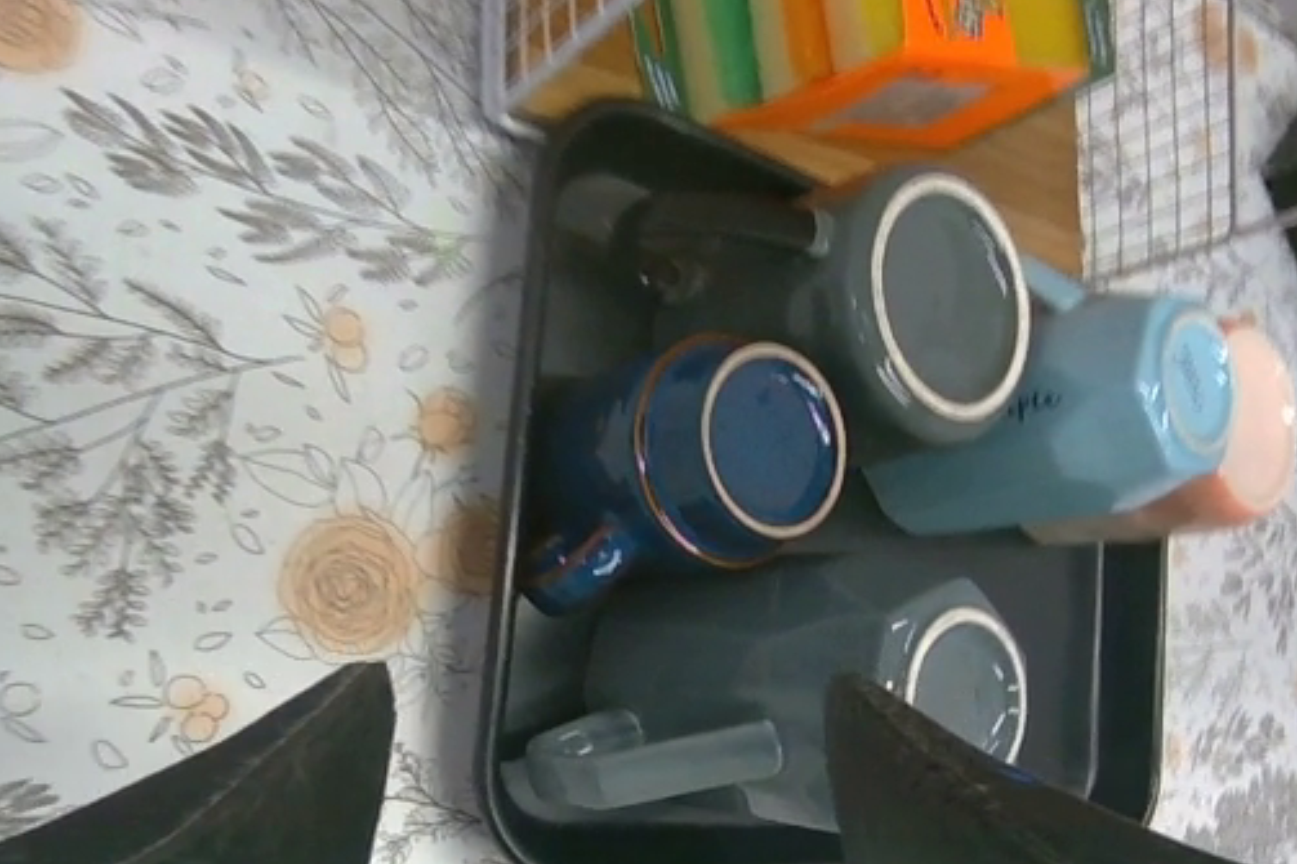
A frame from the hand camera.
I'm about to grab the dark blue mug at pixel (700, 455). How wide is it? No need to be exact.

Edge to edge, the dark blue mug at pixel (700, 455) spans 2 in.

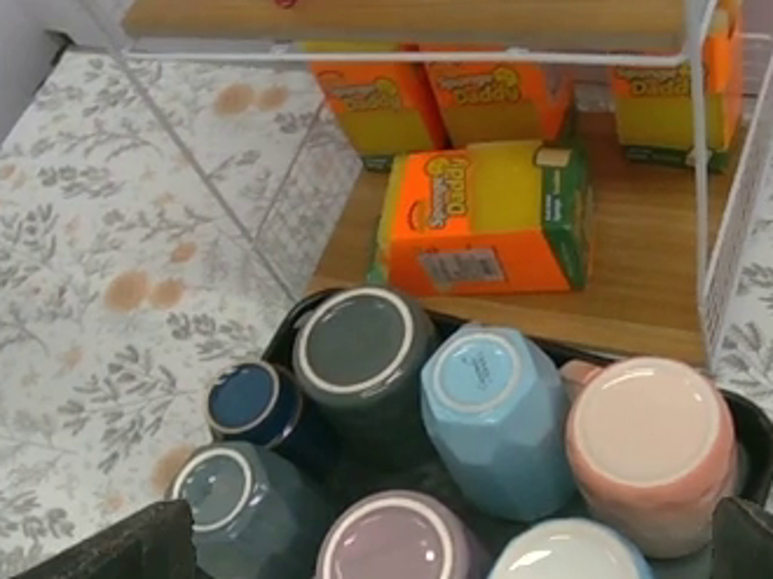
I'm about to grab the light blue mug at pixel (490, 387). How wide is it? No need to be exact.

Edge to edge, the light blue mug at pixel (490, 387) spans 3 in.

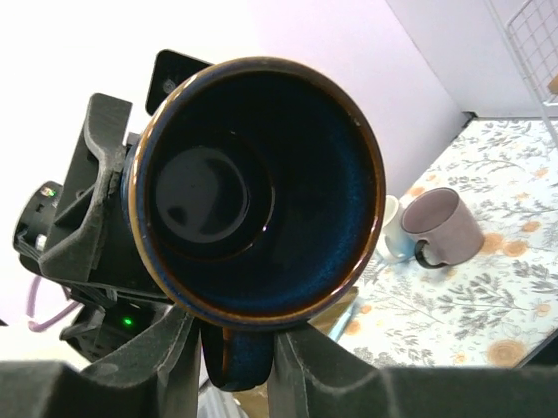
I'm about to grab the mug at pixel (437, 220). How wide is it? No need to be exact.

Edge to edge, the mug at pixel (437, 220) spans 3 in.

